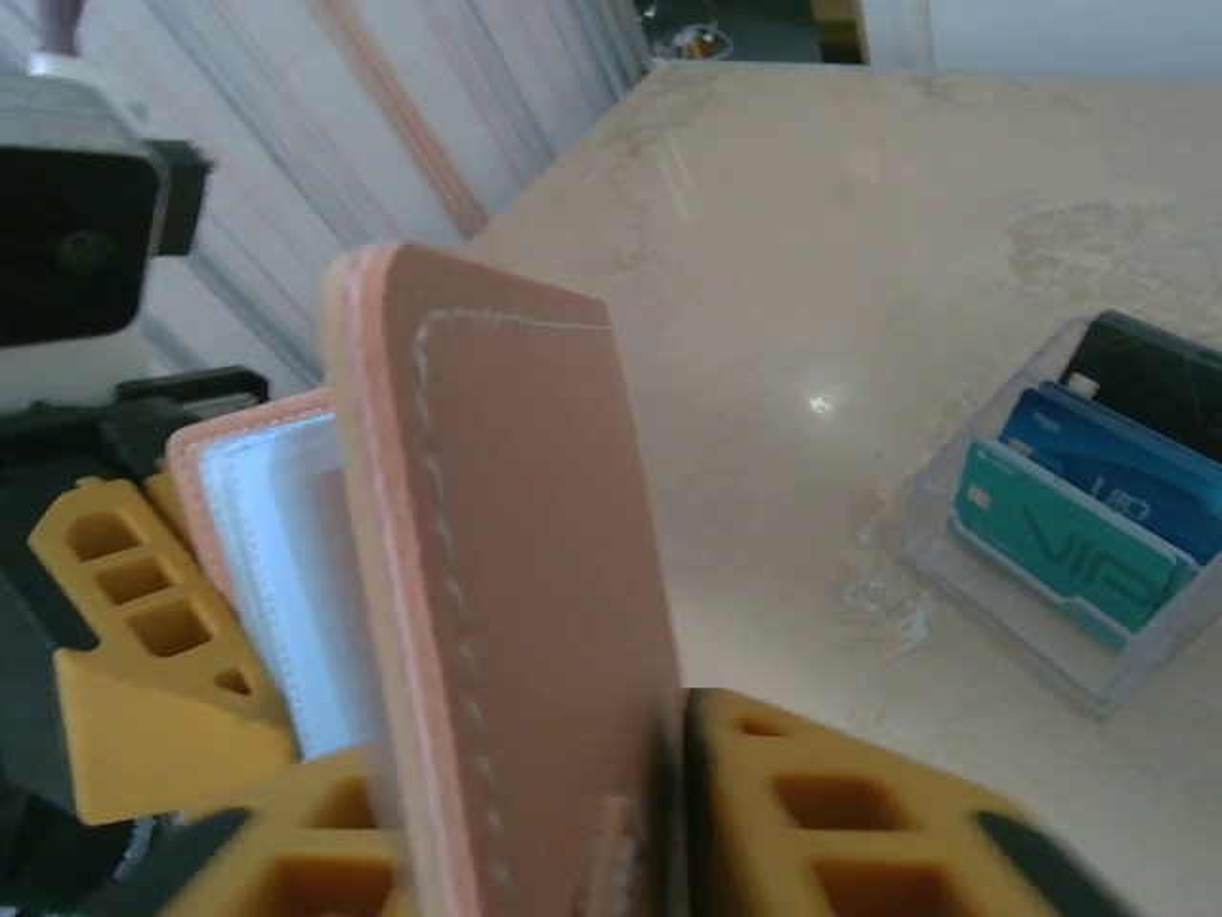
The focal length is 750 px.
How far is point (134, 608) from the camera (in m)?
0.125
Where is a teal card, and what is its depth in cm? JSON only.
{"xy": [1075, 549], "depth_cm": 29.2}
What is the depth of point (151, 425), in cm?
15.9
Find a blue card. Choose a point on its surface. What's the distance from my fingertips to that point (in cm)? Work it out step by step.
Where the fingertips would meet: at (611, 725), depth ≈ 9.4 cm
Blue card: at (1138, 472), depth ≈ 28.3 cm
Forward = object depth − fingertip depth = 28.3 − 9.4 = 18.9 cm
Right of the fingertips ≈ 20.1 cm
Down from the fingertips ≈ -2.7 cm
Straight-line distance = √(forward² + right² + down²) = √(18.9² + 20.1² + (-2.7)²) = 27.7 cm
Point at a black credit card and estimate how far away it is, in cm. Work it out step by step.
Location: (1156, 377)
Edge pixels: (1138, 423), (1179, 336)
Apparent size = √((1179 − 1138)² + (423 − 336)²) = 96 px
Actual size ≈ 3.5 cm
Distance = focal length × actual size / apparent size = 750 × 3.5 / 96 = 27.3 cm
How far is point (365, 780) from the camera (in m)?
0.072
